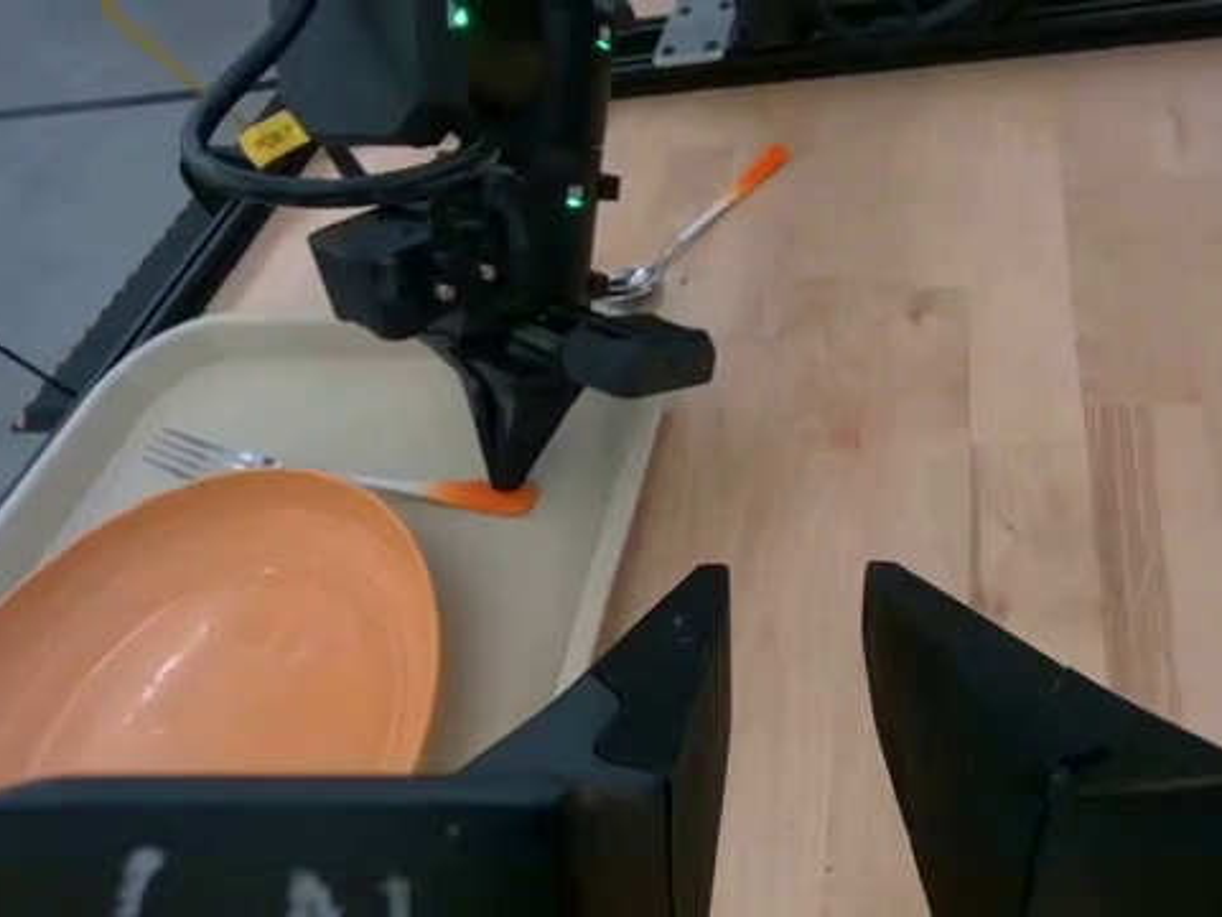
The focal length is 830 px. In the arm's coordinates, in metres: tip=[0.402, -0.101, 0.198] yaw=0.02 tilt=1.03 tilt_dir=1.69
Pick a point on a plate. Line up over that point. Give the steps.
Plate: at (212, 645)
Going straight down, the gripper lands at: (861, 911)
Error right in the picture: about -0.285 m
Error up in the picture: about 0.119 m
Picture right, in the arm's axes = (cos(yaw), sin(yaw)) = (cos(0.02), sin(0.02)) = (1.000, 0.020)
Picture up, in the arm's axes = (-sin(yaw), cos(yaw)) = (-0.020, 1.000)
Move = error right * picture right + error up * picture up = -0.285 * (1.000, 0.020) + 0.119 * (-0.020, 1.000) = (-0.287, 0.113) m
Goal = tip + move = (0.402, -0.101) + (-0.287, 0.113) = (0.115, 0.012) m
Length of the move = sqrt((-0.287)^2 + 0.113^2) = 0.308 m
Lined up before the move (within 0.02 m)? 0.308 >= 0.02, so no
